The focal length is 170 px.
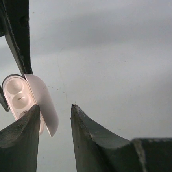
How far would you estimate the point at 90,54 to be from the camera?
479 millimetres

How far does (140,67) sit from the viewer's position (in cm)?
46.8

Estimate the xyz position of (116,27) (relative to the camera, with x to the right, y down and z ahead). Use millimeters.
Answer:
(85, -169, 516)

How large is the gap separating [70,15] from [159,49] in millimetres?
273

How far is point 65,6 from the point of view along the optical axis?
0.544 m

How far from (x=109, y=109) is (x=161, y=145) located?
39.0 centimetres

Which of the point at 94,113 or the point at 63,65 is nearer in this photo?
the point at 94,113

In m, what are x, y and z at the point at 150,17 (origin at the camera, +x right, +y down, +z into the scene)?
(0.182, -0.198, 0.532)

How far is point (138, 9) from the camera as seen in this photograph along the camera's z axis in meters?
0.544

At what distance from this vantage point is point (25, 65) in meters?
0.146

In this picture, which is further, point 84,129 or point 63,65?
point 63,65

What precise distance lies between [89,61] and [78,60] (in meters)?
0.031

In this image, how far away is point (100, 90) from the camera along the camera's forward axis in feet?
1.444

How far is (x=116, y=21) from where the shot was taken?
0.525 m

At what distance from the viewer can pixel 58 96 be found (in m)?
0.429

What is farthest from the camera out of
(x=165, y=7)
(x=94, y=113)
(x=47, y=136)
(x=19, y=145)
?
(x=165, y=7)

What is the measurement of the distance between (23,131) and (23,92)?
6.2 cm
